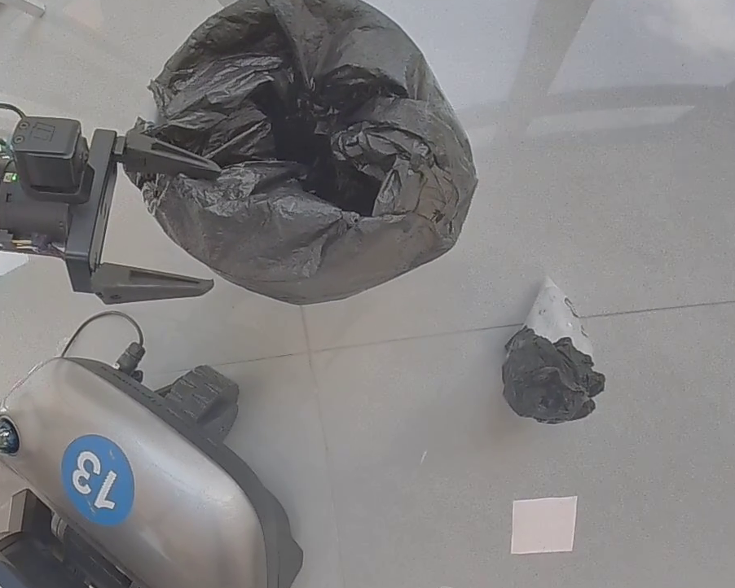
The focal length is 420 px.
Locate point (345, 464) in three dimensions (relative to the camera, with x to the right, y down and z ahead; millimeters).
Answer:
(-23, 230, 553)

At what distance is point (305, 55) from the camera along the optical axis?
32.1 cm

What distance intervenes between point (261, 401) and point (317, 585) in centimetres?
31.2

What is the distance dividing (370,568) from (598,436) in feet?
1.188

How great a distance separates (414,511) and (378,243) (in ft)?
1.347

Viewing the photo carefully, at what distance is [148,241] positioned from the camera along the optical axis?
0.589 m

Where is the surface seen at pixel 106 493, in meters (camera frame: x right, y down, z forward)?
(-0.247, 0.189, 0.323)

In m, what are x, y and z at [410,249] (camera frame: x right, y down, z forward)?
(0.031, -0.032, 0.319)

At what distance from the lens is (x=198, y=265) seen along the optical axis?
1.903ft

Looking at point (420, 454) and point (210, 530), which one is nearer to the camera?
point (210, 530)

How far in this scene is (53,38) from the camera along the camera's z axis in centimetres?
60.8

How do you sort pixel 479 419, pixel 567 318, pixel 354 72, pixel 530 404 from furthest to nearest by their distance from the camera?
pixel 479 419, pixel 567 318, pixel 530 404, pixel 354 72

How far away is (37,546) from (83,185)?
1.517 ft

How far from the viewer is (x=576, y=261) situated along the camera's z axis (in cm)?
50.5

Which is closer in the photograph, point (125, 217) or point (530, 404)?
point (530, 404)

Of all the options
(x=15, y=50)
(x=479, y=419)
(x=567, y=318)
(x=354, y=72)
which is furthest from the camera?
(x=15, y=50)

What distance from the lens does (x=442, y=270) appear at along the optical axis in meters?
0.530

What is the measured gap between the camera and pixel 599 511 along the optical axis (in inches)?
19.69

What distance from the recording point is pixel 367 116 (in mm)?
314

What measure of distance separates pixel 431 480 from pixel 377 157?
0.413 metres

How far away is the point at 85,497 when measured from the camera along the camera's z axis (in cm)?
32.3

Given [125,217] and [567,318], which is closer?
[567,318]

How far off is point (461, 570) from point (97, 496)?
0.495 metres
